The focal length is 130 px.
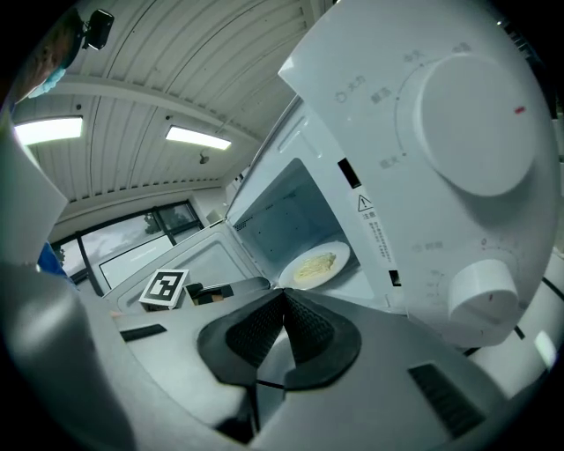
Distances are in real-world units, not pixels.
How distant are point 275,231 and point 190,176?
10.869 feet

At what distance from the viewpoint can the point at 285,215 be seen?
1.475 ft

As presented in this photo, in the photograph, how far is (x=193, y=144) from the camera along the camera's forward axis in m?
1.874

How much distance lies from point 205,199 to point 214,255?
3.456 metres

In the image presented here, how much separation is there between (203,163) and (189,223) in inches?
60.41

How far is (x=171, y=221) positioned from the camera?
245.0 cm

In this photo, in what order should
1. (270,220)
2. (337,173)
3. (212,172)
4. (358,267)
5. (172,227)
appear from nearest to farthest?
(337,173) < (358,267) < (270,220) < (172,227) < (212,172)

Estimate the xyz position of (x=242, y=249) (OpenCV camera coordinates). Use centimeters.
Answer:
(-10.9, 6.4, 33.8)

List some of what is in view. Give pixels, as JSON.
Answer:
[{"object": "plate", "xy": [313, 265]}]

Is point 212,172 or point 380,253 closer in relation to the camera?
point 380,253

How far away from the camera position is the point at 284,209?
1.457ft

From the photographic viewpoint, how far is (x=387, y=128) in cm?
3.5

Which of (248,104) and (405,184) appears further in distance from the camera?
(248,104)

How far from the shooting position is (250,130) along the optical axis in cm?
249.5

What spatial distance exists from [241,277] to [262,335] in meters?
0.271

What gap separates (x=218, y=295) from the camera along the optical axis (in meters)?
0.162

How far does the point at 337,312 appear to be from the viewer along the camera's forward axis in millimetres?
67

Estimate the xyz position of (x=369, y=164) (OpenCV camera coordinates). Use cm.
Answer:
(3.6, -2.6, 4.7)
